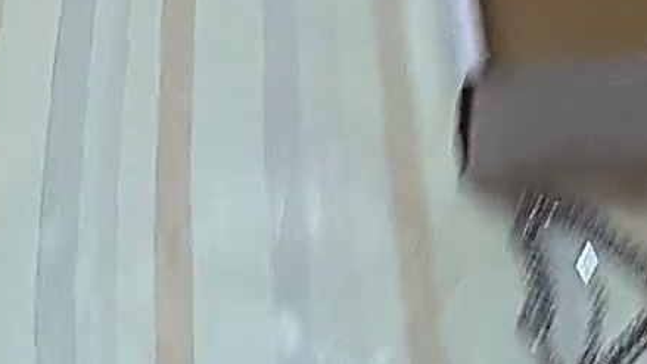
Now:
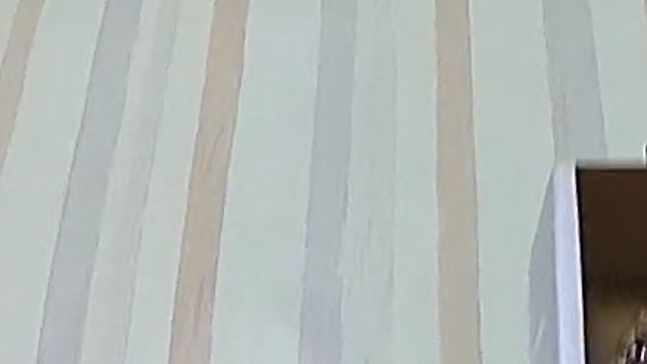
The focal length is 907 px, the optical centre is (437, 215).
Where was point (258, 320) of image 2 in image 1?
out of view
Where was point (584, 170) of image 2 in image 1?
out of view
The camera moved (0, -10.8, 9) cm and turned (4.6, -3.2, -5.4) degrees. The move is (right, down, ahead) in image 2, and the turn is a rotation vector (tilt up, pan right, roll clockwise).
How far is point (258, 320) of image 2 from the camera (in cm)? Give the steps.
Match in image 1: out of view, so can't triangulate
Estimated depth ≈ 27.4 cm
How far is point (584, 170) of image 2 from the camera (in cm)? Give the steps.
Match in image 1: out of view, so can't triangulate
Estimated depth ≈ 22.0 cm
